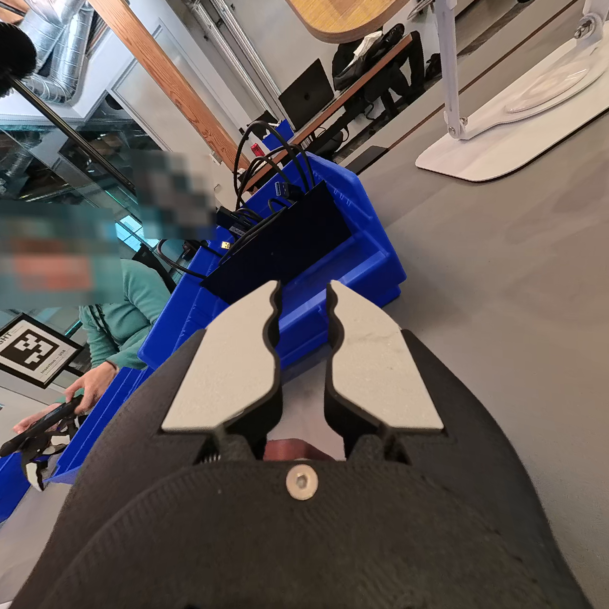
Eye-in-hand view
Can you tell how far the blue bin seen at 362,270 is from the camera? 17.6 centimeters
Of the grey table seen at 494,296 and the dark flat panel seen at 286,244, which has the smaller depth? the grey table
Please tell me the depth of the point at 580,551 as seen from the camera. 8.6 centimeters
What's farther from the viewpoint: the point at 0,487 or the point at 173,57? the point at 173,57
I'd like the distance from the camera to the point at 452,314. 17.1 centimeters
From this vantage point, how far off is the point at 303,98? 160.4 centimeters
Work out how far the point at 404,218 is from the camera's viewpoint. 28.4 centimeters
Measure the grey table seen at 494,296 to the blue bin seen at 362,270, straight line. 8.3 centimeters
